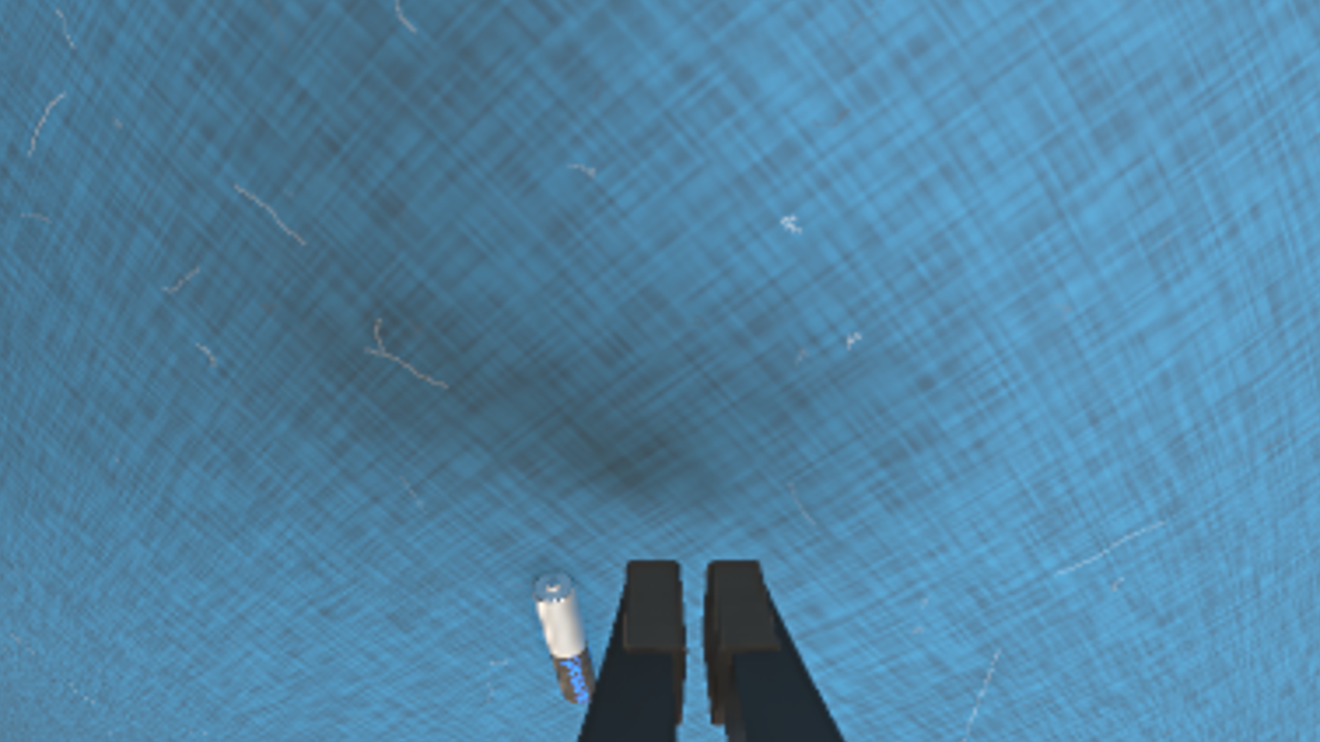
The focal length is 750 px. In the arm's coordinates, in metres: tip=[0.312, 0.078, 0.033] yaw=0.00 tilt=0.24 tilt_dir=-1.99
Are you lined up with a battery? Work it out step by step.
Battery: at (565, 635)
Going straight down, the gripper lands at: (700, 479)
Error right in the image ≈ -0.029 m
Error up in the image ≈ -0.046 m
Image right, in the arm's axes = (cos(yaw), sin(yaw)) = (cos(0.00), sin(0.00)) = (1.000, 0.000)
Image up, in the arm's axes = (-sin(yaw), cos(yaw)) = (0.000, 1.000)
Move = error right × image right + error up × image up = -0.029 × (1.000, 0.000) + (-0.046) × (0.000, 1.000) = (-0.029, -0.046) m
Goal = tip + move = (0.312, 0.078) + (-0.029, -0.046) = (0.283, 0.032) m
Length of the move = √((-0.029)² + (-0.046)²) = 0.054 m
Lined up (within 0.02 m)? 0.054 ≥ 0.02, so no
